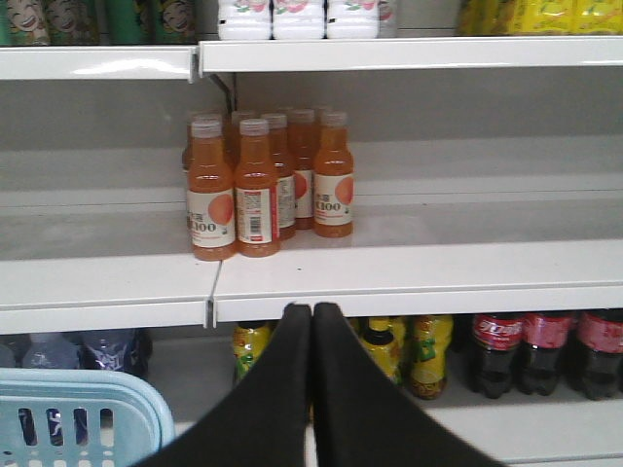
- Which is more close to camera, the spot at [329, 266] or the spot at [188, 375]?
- the spot at [329, 266]
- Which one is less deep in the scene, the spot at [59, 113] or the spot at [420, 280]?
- the spot at [420, 280]
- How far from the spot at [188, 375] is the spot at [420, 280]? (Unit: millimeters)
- 516 mm
